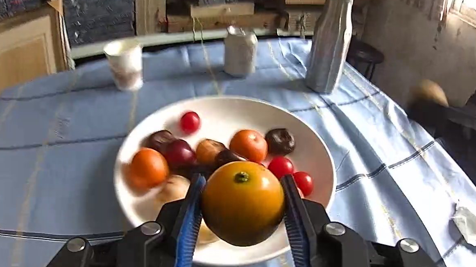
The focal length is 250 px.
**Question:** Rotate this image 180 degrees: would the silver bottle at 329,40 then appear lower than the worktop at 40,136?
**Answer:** yes

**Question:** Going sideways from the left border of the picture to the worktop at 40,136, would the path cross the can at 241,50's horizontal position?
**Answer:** no

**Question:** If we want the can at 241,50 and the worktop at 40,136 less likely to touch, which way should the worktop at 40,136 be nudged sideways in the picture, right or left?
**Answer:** left

